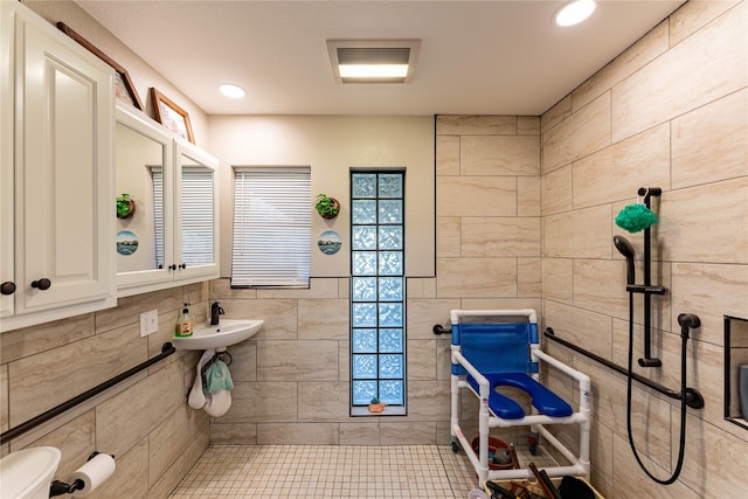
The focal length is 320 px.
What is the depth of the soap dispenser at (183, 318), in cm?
196.4
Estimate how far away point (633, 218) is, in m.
1.37
